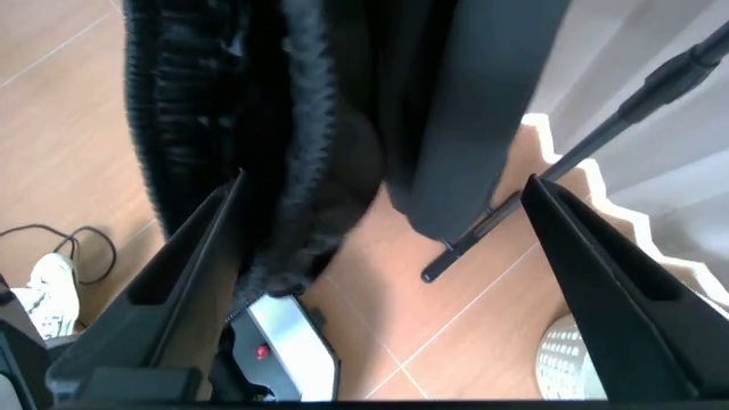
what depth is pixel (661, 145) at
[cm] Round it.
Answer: Around 83 cm
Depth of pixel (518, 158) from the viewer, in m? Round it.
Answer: Around 1.14 m
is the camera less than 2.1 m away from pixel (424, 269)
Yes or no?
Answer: Yes
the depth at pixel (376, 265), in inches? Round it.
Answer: Around 43 in
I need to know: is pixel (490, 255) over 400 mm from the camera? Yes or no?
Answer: Yes
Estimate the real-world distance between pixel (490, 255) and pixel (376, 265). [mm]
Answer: Around 334 mm
